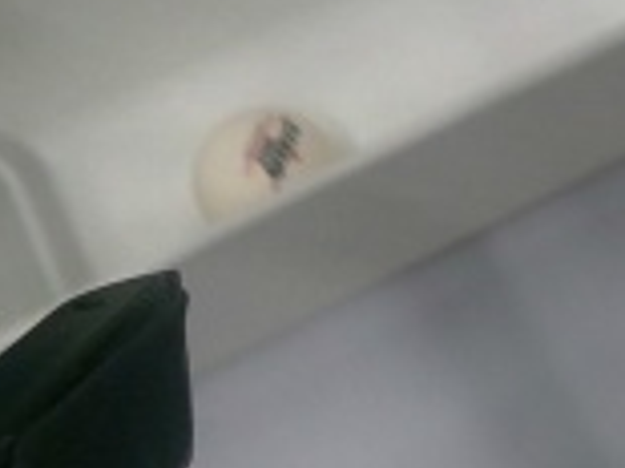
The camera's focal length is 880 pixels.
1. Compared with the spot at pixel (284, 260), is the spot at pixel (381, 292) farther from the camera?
Yep.
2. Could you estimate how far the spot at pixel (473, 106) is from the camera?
Approx. 0.166 m.
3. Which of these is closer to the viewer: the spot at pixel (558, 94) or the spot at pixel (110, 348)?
The spot at pixel (110, 348).
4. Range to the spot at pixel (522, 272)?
Approx. 0.253 m.
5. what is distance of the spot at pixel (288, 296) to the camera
Approx. 0.220 m.
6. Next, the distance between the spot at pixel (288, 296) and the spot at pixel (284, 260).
Approx. 0.028 m.
